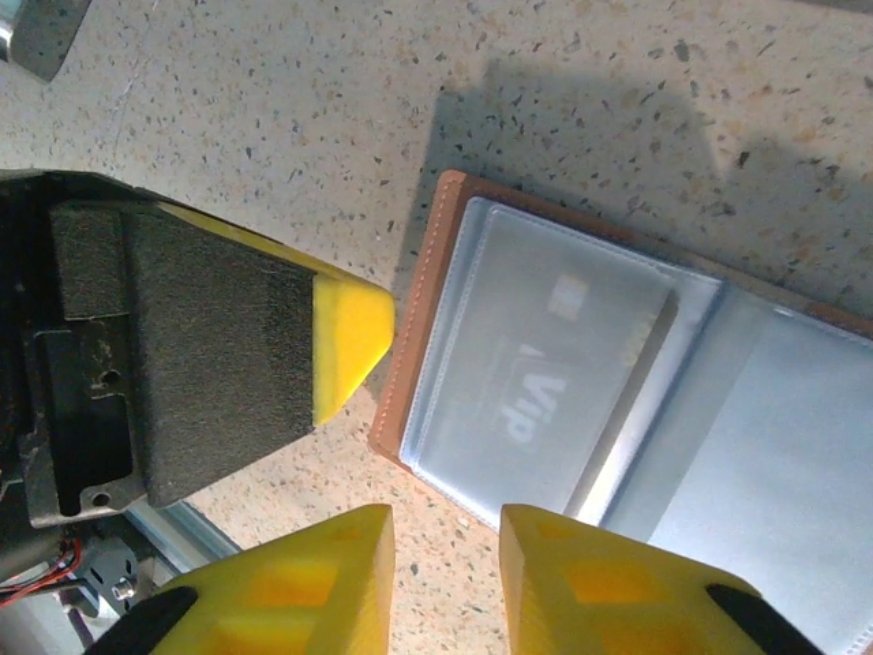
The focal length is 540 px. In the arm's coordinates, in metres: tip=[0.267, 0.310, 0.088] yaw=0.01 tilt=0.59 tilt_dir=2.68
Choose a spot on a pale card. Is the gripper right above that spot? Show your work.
Pale card: pixel (573, 369)
Where the gripper would land: (567, 415)
Error right in the picture ≈ 0.001 m
Error up in the picture ≈ 0.013 m
Picture right, in the arm's axes = (cos(yaw), sin(yaw)) = (cos(0.01), sin(0.01)) = (1.000, 0.010)
Picture up, in the arm's axes = (-sin(yaw), cos(yaw)) = (-0.010, 1.000)
Move = error right · picture right + error up · picture up = 0.001 · (1.000, 0.010) + 0.013 · (-0.010, 1.000) = (0.001, 0.013) m
Target = tip + move = (0.267, 0.310) + (0.001, 0.013) = (0.268, 0.323) m
Distance to move = √(0.001² + 0.013²) = 0.013 m
Lined up (within 0.02 m)? 0.013 < 0.02, so yes
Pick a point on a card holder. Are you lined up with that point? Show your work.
Card holder: pixel (764, 450)
Where the gripper would land: (567, 415)
Error right in the picture ≈ 0.048 m
Error up in the picture ≈ -0.001 m
Picture right, in the arm's axes = (cos(yaw), sin(yaw)) = (cos(0.01), sin(0.01)) = (1.000, 0.010)
Picture up, in the arm's axes = (-sin(yaw), cos(yaw)) = (-0.010, 1.000)
Move = error right · picture right + error up · picture up = 0.048 · (1.000, 0.010) + (-0.001) · (-0.010, 1.000) = (0.048, -0.001) m
Target = tip + move = (0.267, 0.310) + (0.048, -0.001) = (0.315, 0.309) m
Distance to move = √(0.048² + (-0.001)²) = 0.048 m
Lined up (within 0.02 m)? 0.048 ≥ 0.02, so no
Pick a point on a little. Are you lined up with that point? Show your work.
Little: pixel (525, 369)
Where the gripper would land: (567, 415)
Error right in the picture ≈ -0.013 m
Error up in the picture ≈ 0.011 m
Picture right, in the arm's axes = (cos(yaw), sin(yaw)) = (cos(0.01), sin(0.01)) = (1.000, 0.010)
Picture up, in the arm's axes = (-sin(yaw), cos(yaw)) = (-0.010, 1.000)
Move = error right · picture right + error up · picture up = -0.013 · (1.000, 0.010) + 0.011 · (-0.010, 1.000) = (-0.013, 0.011) m
Target = tip + move = (0.267, 0.310) + (-0.013, 0.011) = (0.254, 0.321) m
Distance to move = √((-0.013)² + 0.011²) = 0.017 m
Lined up (within 0.02 m)? 0.017 < 0.02, so yes
